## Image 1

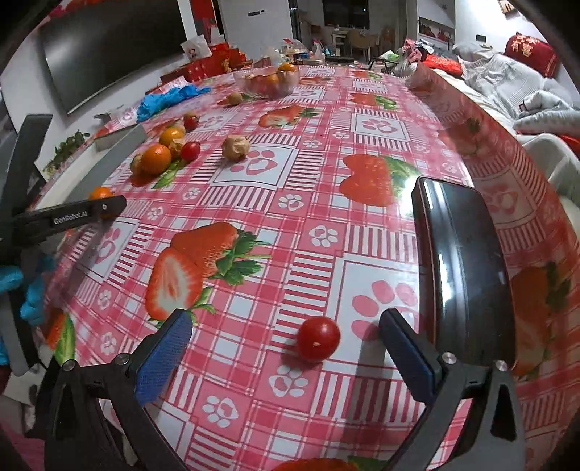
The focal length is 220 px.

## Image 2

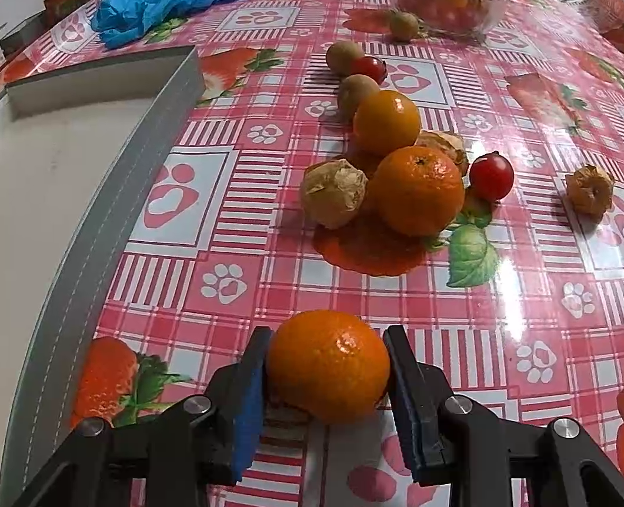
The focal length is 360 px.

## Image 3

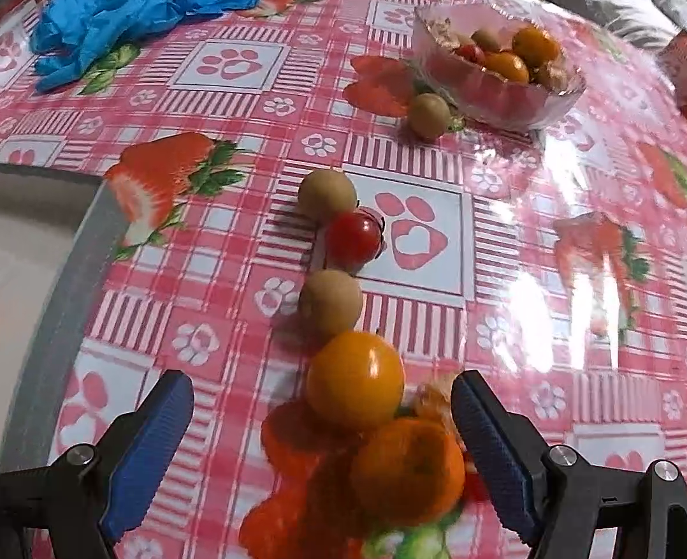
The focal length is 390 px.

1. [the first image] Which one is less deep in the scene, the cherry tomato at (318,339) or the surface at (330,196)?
The cherry tomato at (318,339)
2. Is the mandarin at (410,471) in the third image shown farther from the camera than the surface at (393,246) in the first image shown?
No
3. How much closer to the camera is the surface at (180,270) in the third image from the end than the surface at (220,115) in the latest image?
75 millimeters
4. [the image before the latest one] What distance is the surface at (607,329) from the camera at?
123 millimeters
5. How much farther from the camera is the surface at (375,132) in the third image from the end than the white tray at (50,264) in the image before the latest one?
67 millimeters
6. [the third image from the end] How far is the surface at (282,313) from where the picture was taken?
119 millimeters
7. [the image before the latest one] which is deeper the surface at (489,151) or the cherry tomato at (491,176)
The surface at (489,151)
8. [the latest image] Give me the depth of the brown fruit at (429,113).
207 millimeters
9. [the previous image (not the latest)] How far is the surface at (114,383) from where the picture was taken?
123 millimeters
